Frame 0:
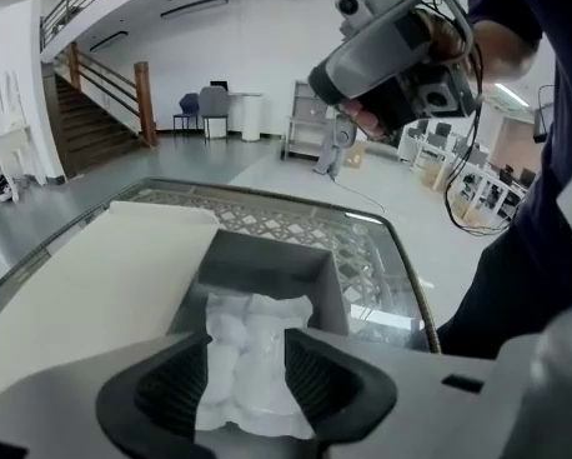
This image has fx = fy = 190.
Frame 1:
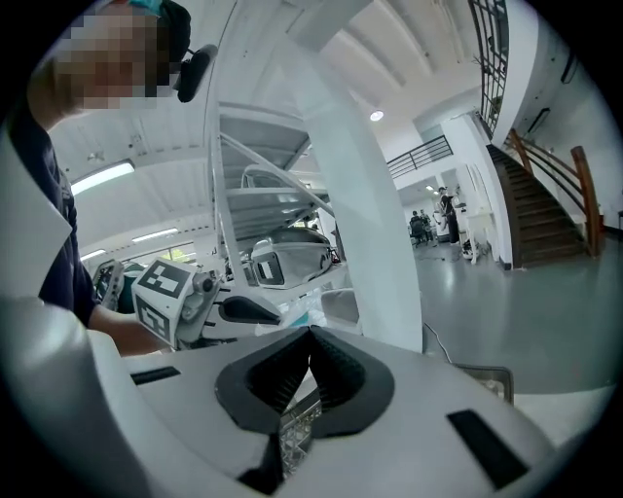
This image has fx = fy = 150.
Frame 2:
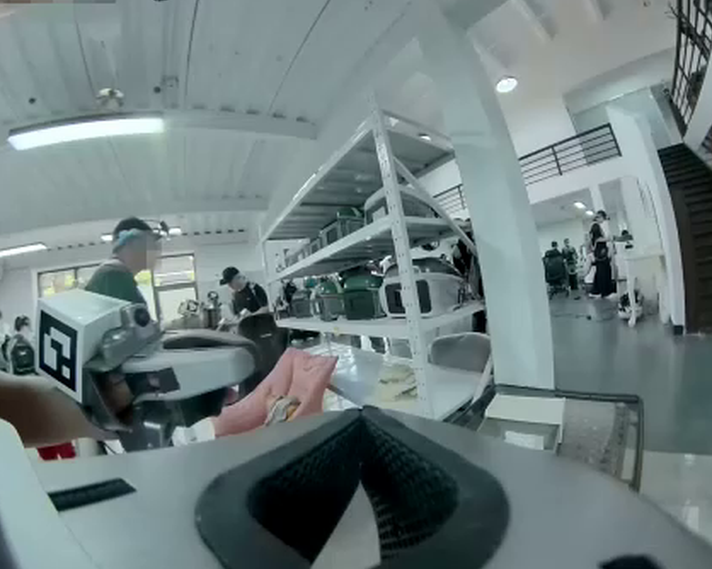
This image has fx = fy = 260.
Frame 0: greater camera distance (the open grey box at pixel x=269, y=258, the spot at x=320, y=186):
The spot at x=320, y=186.
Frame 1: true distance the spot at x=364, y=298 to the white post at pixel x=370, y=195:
0.4 m.
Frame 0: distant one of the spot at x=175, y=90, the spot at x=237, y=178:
The spot at x=175, y=90.
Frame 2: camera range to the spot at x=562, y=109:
3.8 m.
